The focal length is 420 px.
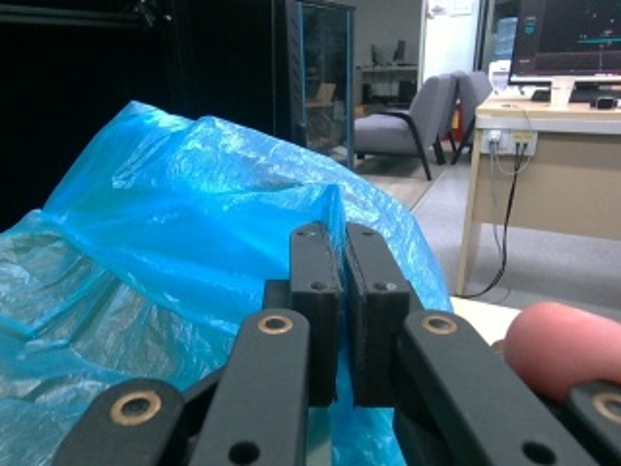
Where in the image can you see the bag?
(179, 241)

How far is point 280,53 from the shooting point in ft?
4.52

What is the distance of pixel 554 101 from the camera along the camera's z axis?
1.52 meters

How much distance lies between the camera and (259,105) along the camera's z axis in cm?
141.9

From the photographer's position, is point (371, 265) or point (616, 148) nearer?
point (371, 265)

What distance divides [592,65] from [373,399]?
6.563 ft

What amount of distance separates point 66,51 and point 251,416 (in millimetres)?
1368

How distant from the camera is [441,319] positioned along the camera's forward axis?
0.07 metres

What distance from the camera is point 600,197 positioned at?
1.40 meters

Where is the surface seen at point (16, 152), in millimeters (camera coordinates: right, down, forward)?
(-769, -211, 1067)

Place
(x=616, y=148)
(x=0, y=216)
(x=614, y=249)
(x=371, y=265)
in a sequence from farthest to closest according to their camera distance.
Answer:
(x=614, y=249)
(x=616, y=148)
(x=0, y=216)
(x=371, y=265)

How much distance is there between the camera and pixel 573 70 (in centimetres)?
166.1

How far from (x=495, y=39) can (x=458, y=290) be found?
12.300ft

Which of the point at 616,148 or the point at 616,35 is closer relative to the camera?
the point at 616,148

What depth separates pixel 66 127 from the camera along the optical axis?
117.2 centimetres

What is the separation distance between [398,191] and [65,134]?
7.612 ft

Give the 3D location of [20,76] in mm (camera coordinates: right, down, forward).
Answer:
(-738, -398, 1039)

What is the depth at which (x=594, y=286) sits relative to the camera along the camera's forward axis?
5.920ft
